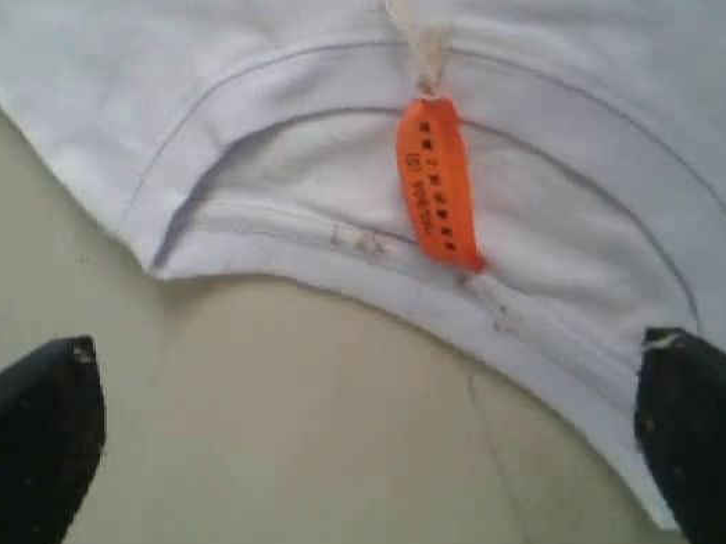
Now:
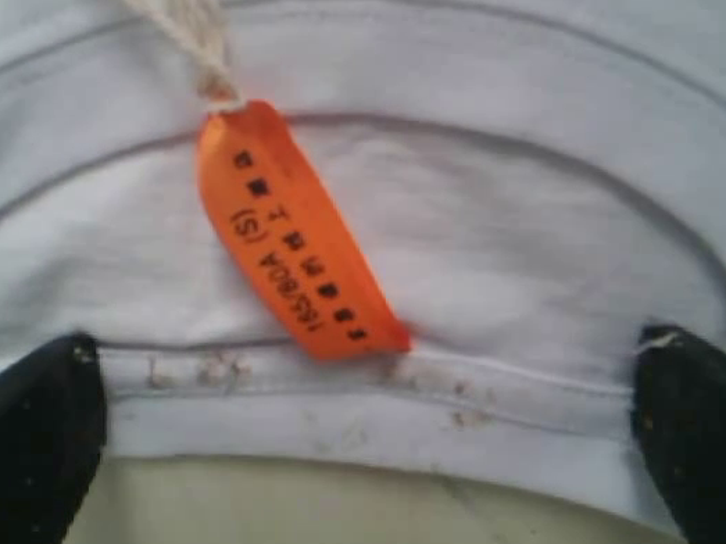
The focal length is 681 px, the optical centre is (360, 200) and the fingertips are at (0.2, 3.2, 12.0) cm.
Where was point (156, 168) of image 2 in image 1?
[385, 123]
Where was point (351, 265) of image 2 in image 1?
[461, 207]
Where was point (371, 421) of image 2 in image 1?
[445, 308]
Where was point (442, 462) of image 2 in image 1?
[478, 350]
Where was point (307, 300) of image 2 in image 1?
[429, 215]
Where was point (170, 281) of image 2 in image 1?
[366, 183]
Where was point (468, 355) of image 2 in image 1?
[513, 294]
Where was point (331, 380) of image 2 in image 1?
[430, 275]
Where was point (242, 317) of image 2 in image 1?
[395, 219]
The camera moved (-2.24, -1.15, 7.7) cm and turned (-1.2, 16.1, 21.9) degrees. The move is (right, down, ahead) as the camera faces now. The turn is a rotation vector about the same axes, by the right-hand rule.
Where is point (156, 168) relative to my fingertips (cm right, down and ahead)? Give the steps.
Same point in image 1: (385, 123)
Lens distortion: small
With the camera's turn undone = (385, 123) rotated by (1.2, -16.1, -21.9) degrees = (160, 139)
Disparity in y = 139 - 168 = -29 px
Pixels from centre = 139 - 200 = -61 px
Depth = (focal length × move down - pixels from centre × move ahead) / disparity = (681 × (-1.15) - (-61) × 7.7) / (-29) = (-783.15 - (-469.7)) / (-29) = -313.45 / (-29) = 10.8 cm
Right of the camera = (x - centre x) × depth / focal length = (156 - 360) × 10.8 / 681 = -3.2 cm
Down from the camera = (y - centre y) × depth / focal length = (168 - 200) × 10.8 / 681 = -0.5 cm
From the fingertips = (right, down, depth) - fingertips = (-3.2, -0.5, 10.8) - (0.2, 3.2, 12.0) = (-3.4, -3.7, -1.2) cm
Between the fingers? no
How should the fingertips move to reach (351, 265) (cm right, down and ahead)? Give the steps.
Same point in image 1: (461, 207)
Lens distortion: small
With the camera's turn undone = (461, 207) rotated by (1.2, -16.1, -21.9) degrees = (266, 191)
Disparity in x = 266 - 351 = -85 px
Pixels from centre = 266 - 360 = -94 px
Depth = (focal length × move right - pixels from centre × move ahead) / disparity = (681 × (-2.24) - (-94) × 7.7) / (-85) = (-1525.44 - (-723.8)) / (-85) = -801.64 / (-85) = 9.4 cm
Right of the camera = (x - centre x) × depth / focal length = (351 - 360) × 9.4 / 681 = -0.1 cm
Down from the camera = (y - centre y) × depth / focal length = (265 - 200) × 9.4 / 681 = 0.9 cm
From the fingertips = (right, down, depth) - fingertips = (-0.1, 0.9, 9.4) - (0.2, 3.2, 12.0) = (-0.3, -2.3, -2.6) cm
Between the fingers? no
